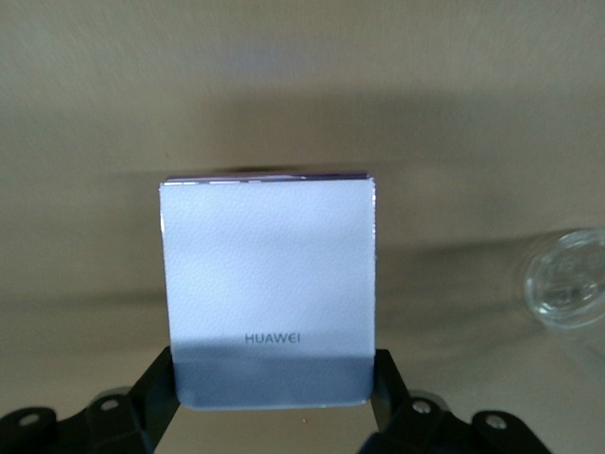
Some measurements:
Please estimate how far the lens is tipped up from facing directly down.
21 deg
